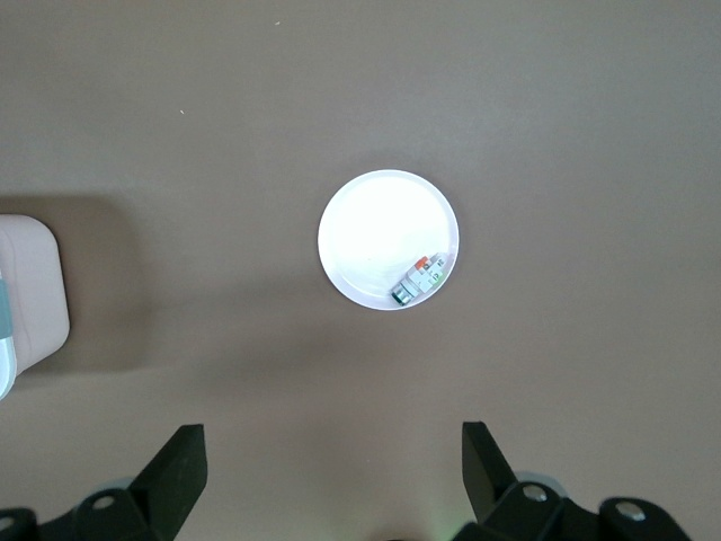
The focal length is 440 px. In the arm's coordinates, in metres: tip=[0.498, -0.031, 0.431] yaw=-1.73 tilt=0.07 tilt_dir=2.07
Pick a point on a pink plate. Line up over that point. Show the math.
Pink plate: pixel (377, 231)
Where the gripper would land: (368, 266)
Offset right in the picture: about 0.013 m
Offset up in the picture: about 0.047 m
Picture right, in the arm's axes = (cos(yaw), sin(yaw)) = (cos(-1.73), sin(-1.73)) = (-0.159, -0.987)
Picture up, in the arm's axes = (-sin(yaw), cos(yaw)) = (0.987, -0.159)
Move = offset right * picture right + offset up * picture up = 0.013 * (-0.159, -0.987) + 0.047 * (0.987, -0.159) = (0.044, -0.020) m
Goal = tip + move = (0.498, -0.031) + (0.044, -0.020) = (0.542, -0.051) m
Length of the move = sqrt(0.044^2 + (-0.020)^2) = 0.048 m
Already lined up (within 0.02 m)? 0.048 >= 0.02, so no
